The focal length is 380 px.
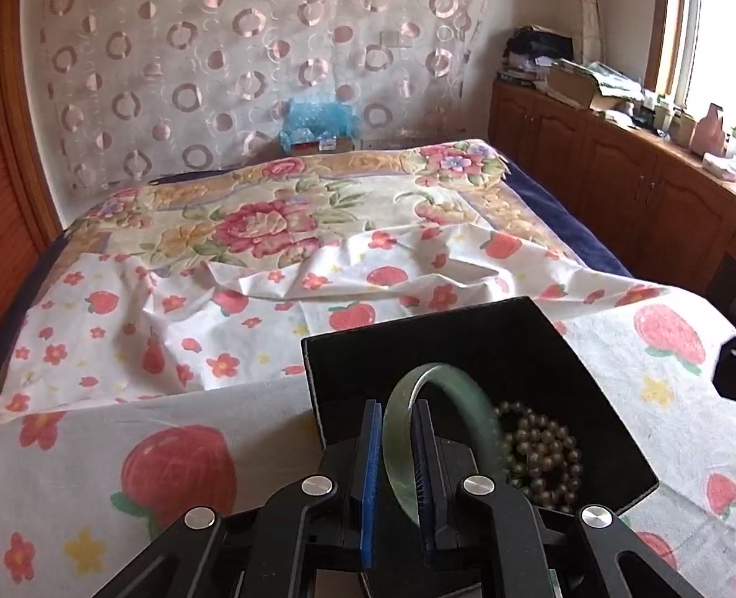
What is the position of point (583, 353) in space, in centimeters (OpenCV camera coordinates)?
(15.5, 3.8, 24.1)

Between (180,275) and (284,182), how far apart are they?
0.474 metres

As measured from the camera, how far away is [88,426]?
7.78 inches

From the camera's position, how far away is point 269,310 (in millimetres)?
671

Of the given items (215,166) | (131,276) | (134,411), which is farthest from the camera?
(215,166)

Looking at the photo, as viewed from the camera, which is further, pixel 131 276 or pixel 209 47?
pixel 209 47

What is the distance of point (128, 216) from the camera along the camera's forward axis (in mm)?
953

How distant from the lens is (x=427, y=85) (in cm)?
174.1

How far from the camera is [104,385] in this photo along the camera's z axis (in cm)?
49.9

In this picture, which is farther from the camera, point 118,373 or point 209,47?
point 209,47

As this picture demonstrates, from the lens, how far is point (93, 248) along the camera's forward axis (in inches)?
31.75

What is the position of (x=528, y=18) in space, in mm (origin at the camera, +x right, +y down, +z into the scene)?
(848, -1586, 1564)

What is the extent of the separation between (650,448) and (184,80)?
1995 mm

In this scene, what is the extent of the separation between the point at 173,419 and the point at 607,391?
0.929ft

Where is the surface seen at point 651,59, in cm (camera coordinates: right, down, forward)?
(128.4, -115.5, 114.1)

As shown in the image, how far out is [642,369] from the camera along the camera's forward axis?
22.6cm

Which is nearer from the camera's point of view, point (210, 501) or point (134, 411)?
point (210, 501)

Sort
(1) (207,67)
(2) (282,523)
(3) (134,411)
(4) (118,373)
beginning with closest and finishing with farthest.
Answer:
(2) (282,523) < (3) (134,411) < (4) (118,373) < (1) (207,67)

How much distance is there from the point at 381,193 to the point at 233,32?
119.3cm

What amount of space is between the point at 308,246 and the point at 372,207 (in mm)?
239

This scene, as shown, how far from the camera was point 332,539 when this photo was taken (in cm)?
6.6

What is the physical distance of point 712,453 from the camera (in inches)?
6.44

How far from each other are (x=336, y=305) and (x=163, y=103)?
1.561 m
